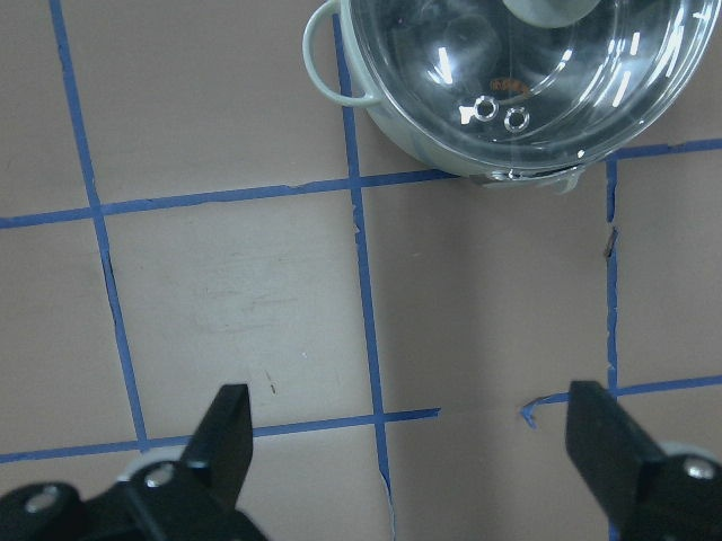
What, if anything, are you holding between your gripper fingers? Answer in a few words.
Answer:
Nothing at all
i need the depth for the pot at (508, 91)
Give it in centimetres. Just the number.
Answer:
43.4
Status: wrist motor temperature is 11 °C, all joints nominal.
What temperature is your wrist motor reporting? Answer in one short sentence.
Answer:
My wrist motor is reporting 11 °C.
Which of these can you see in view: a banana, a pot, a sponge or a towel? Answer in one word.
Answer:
Pot
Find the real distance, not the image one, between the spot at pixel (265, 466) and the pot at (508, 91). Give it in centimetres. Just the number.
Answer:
42.8
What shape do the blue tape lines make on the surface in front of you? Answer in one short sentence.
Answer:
They form a grid of rough rectangles.
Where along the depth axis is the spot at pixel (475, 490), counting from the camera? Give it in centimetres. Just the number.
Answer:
55.7
